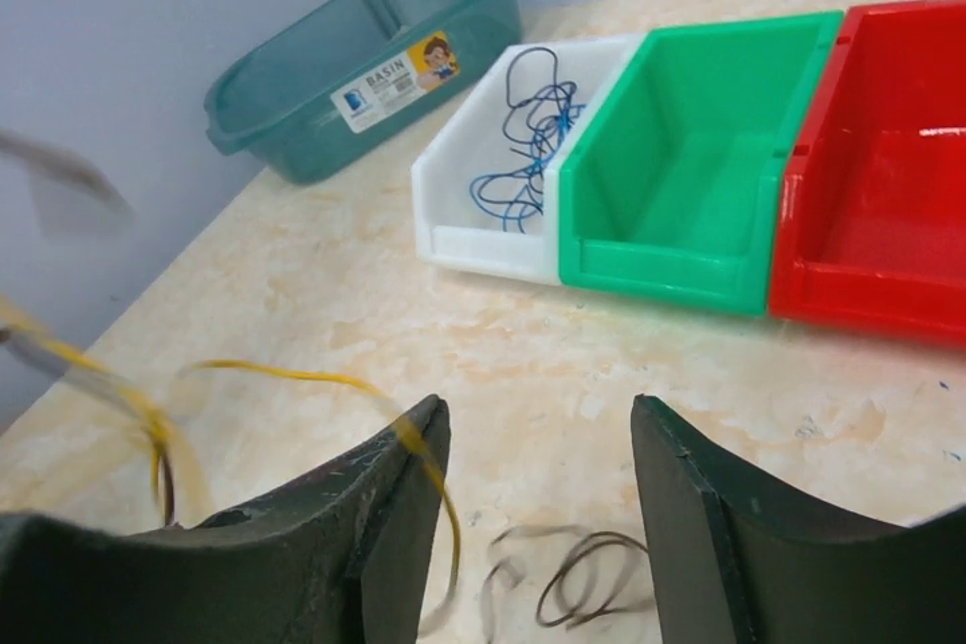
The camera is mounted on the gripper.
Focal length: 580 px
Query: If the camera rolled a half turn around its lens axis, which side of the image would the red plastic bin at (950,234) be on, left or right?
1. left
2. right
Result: 1
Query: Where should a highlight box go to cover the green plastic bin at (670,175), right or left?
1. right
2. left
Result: 1
